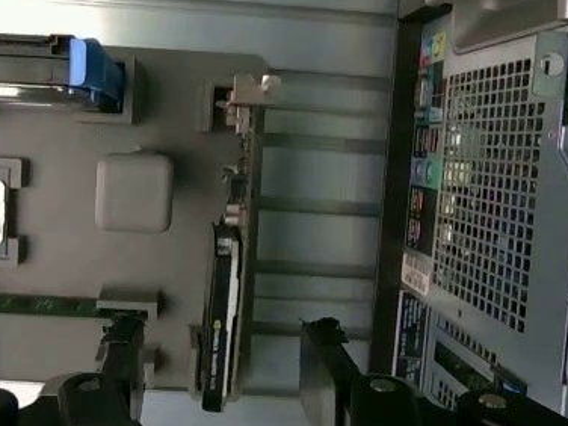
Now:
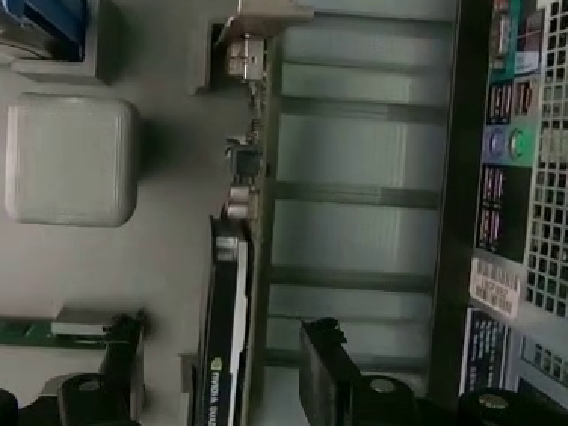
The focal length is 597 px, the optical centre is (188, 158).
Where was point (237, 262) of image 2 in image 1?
[231, 255]
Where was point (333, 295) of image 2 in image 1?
[303, 281]
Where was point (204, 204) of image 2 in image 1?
[207, 214]
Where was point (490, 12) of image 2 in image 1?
[415, 75]
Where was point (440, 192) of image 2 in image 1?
[380, 205]
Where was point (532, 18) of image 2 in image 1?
[440, 84]
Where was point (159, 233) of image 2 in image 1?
[173, 235]
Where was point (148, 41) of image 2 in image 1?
[166, 93]
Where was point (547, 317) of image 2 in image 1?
[443, 293]
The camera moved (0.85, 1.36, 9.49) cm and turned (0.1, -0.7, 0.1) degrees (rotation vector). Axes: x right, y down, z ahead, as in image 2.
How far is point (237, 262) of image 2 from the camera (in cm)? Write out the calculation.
In image 1: (231, 255)
Lens distortion: small
Without the rotation = (231, 255) rotated by (-0.1, 0.7, -0.1) degrees = (239, 256)
Disparity in y = 256 - 262 = -6 px, too small to triangulate
Depth: about 19.6 cm
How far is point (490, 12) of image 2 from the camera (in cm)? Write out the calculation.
In image 1: (415, 75)
Lens distortion: small
Without the rotation = (415, 75) rotated by (-0.1, 0.7, -0.1) degrees = (423, 75)
Disparity in x = 423 - 490 = -67 px
Pixels from centre = 423 - 188 = 235 px
Depth = (focal length * move right - pixels from centre * move ahead) / disparity = (597 * 0.85 - 235 * 9.49) / (-67) = (507.45 - 2230.15) / (-67) = -1722.7 / (-67) = 25.7 cm
